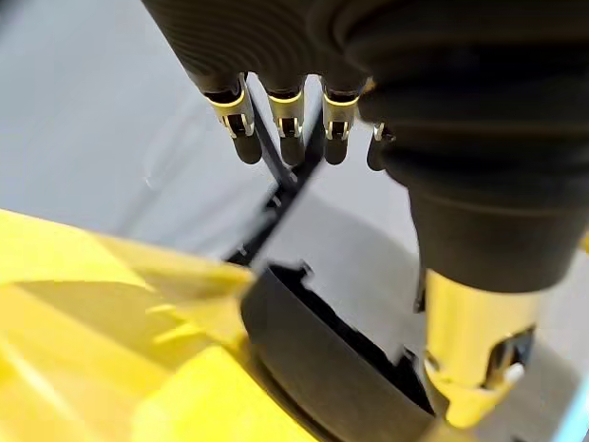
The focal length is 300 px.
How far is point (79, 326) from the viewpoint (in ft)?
0.350

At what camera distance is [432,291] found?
0.066 meters

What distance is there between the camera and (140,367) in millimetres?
105

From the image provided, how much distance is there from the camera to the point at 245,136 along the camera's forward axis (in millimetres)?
165

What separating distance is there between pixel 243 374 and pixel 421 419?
7.4cm

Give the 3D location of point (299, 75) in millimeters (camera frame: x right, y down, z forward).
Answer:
(2, -40, 84)

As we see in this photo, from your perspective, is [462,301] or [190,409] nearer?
[462,301]

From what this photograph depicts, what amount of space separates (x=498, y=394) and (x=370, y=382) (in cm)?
5.5

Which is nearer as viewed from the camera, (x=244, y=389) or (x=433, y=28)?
(x=433, y=28)

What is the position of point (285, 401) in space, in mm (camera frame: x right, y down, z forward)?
(-4, 77, 123)

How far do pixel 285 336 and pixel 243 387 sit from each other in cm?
2.7

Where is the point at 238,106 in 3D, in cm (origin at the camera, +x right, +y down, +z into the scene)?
(-2.5, -5.2, 14.2)

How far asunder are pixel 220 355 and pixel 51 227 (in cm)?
10.4

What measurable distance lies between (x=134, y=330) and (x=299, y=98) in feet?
0.437

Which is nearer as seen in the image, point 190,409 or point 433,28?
point 433,28

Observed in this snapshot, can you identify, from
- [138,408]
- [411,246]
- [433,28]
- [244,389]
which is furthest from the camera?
[411,246]

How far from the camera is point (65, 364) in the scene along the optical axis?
9.0 cm

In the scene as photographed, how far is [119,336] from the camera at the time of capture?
11.3 cm

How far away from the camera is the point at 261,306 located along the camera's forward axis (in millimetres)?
133

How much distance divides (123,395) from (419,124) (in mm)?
111

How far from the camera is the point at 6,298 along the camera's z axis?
3.89 inches

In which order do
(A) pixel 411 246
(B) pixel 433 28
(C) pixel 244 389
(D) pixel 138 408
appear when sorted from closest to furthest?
(B) pixel 433 28
(D) pixel 138 408
(C) pixel 244 389
(A) pixel 411 246

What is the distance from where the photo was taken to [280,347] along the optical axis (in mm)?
123
